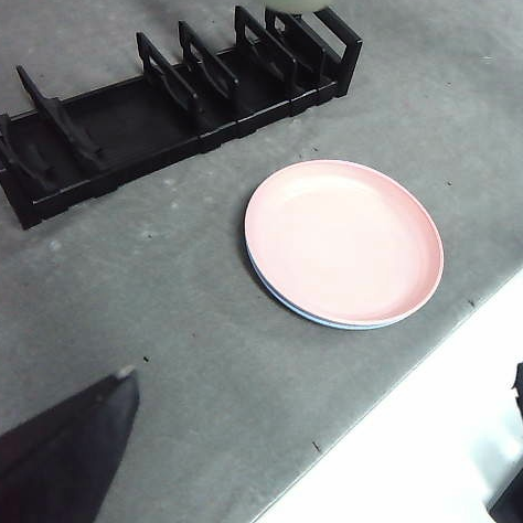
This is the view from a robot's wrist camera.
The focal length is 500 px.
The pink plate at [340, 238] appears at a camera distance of 52.1 cm.
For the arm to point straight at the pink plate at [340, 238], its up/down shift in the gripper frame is 9.2 cm down.
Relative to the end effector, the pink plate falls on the right.
